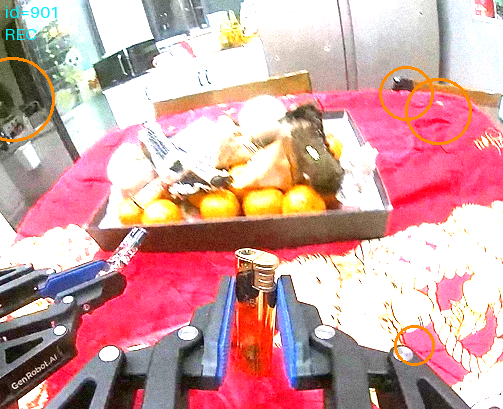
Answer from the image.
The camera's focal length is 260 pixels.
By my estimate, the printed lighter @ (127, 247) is 17.6 cm from the camera.
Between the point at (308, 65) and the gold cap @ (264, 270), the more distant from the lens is the point at (308, 65).
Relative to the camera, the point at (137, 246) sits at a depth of 18.3 cm.
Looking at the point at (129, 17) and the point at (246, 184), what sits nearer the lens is the point at (246, 184).
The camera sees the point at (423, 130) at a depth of 32.4 cm.
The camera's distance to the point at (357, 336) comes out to 14.9 cm.
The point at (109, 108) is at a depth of 185.8 cm.
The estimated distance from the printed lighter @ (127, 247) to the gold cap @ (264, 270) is 11.5 cm.
